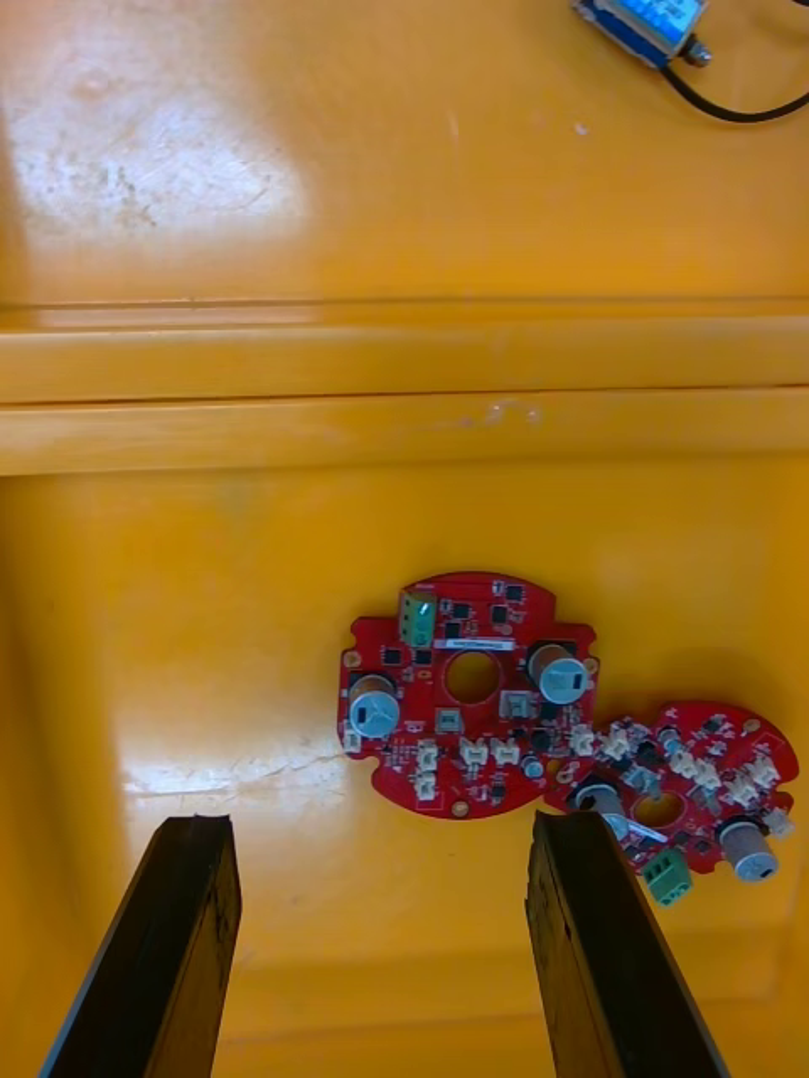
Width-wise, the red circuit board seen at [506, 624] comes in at 9.0 cm.
